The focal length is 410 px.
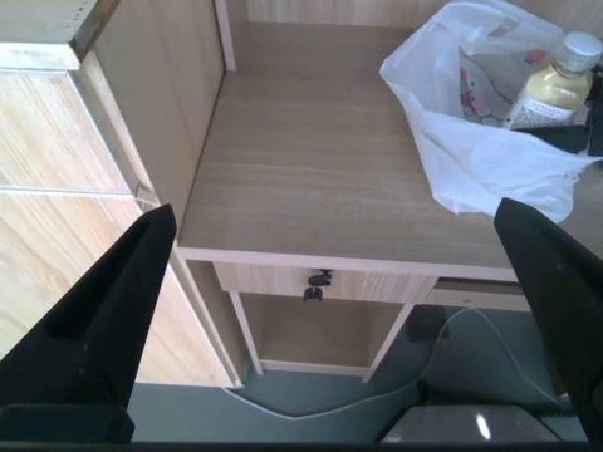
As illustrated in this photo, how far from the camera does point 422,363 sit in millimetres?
1073

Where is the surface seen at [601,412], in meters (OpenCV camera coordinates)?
(0.061, 0.038, 0.086)

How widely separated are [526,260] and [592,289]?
0.024 m

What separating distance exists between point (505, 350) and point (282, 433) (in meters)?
0.604

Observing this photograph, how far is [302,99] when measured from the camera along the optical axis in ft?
2.005

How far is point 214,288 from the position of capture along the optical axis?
0.625 m

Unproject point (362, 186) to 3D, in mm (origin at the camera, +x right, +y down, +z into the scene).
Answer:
(73, -48, 520)

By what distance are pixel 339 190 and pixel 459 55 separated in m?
0.292

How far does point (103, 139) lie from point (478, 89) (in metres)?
0.515

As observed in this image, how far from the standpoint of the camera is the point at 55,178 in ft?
1.171

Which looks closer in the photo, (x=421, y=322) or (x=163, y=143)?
(x=163, y=143)

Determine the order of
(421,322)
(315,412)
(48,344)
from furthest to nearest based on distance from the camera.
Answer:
(421,322) > (315,412) > (48,344)

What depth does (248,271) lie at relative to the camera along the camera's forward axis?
0.523 meters

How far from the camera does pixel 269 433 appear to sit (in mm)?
982

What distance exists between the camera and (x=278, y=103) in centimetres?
60.6

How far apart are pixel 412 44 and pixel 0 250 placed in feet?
1.847

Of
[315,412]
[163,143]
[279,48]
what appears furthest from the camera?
[315,412]

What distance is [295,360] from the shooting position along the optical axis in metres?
0.955

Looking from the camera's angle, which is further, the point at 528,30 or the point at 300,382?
the point at 300,382

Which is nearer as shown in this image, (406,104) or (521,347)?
(406,104)

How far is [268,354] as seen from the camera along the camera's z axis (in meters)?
0.958

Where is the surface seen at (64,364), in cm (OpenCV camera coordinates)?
(-4.3, 2.5, 7.5)

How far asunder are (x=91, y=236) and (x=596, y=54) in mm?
523
